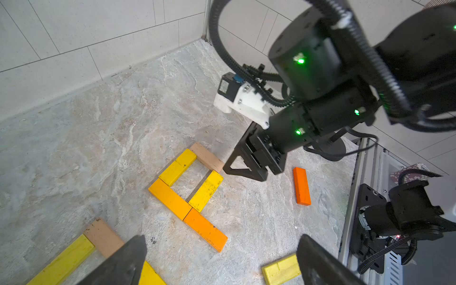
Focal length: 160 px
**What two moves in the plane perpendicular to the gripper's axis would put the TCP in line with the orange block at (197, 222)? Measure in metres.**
0.045m left, 0.163m down

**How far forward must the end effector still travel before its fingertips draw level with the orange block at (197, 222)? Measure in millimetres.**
~147mm

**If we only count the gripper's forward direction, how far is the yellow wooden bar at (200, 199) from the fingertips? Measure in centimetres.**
~18.2cm

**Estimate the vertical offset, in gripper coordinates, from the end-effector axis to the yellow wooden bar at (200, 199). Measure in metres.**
0.142m down

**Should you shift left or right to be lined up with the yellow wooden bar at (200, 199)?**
Left

